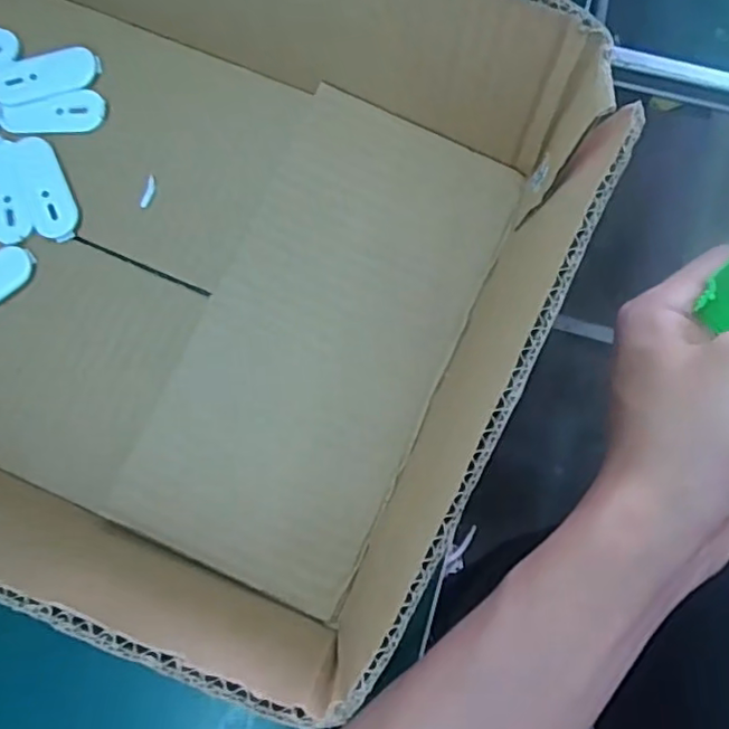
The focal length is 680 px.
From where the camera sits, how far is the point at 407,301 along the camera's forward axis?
10.69 inches

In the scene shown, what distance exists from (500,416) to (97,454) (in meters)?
0.161

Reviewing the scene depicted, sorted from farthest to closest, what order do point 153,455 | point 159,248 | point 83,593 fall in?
point 159,248
point 153,455
point 83,593

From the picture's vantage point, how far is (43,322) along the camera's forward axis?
11.30 inches

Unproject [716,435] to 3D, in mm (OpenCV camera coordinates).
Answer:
(114, 23, 220)

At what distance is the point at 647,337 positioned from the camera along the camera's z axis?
0.817 feet

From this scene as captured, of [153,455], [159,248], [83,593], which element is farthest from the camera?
[159,248]

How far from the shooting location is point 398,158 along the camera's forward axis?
0.277 meters

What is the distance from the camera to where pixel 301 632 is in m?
0.234

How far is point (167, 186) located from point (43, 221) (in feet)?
0.183

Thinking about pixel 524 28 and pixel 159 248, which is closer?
pixel 524 28

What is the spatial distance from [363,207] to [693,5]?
223 millimetres

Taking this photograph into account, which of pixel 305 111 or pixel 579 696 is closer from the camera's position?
pixel 579 696

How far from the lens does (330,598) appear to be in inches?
10.23

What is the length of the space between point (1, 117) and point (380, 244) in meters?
0.183

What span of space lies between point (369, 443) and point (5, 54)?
0.243m

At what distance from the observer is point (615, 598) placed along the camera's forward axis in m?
0.221

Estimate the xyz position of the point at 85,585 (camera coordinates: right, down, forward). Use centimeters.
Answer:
(-8.4, 6.6, 20.8)

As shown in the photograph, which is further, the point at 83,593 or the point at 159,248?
the point at 159,248

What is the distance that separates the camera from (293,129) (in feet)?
0.931

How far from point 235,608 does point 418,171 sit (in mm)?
180

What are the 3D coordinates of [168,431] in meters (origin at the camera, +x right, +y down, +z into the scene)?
(-0.075, 0.025, 0.264)

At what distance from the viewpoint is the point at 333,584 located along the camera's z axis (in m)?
0.261
